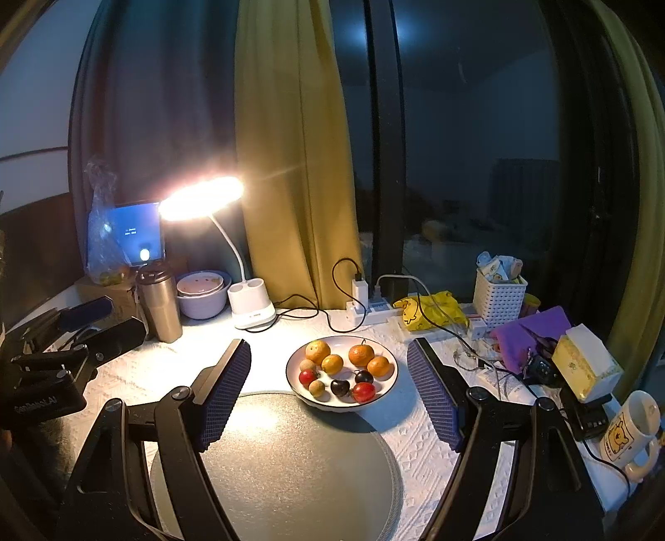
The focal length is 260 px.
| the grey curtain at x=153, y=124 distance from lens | 0.459 meters |
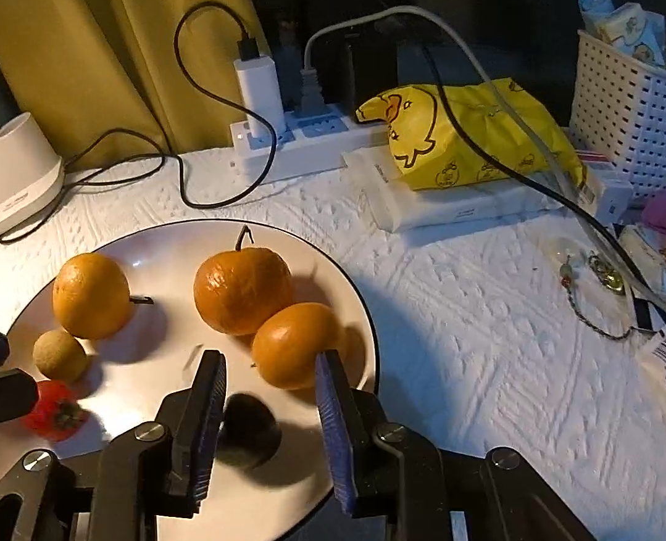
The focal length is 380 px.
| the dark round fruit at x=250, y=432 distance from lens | 0.116 meters |
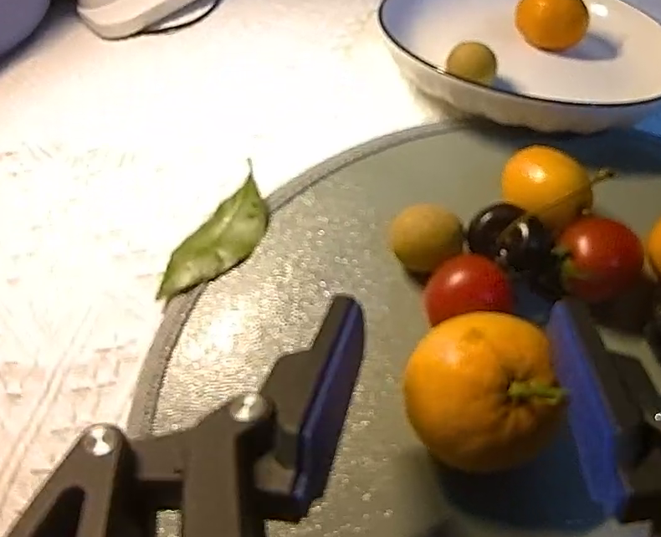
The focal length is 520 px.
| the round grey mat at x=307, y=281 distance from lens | 0.181 meters |
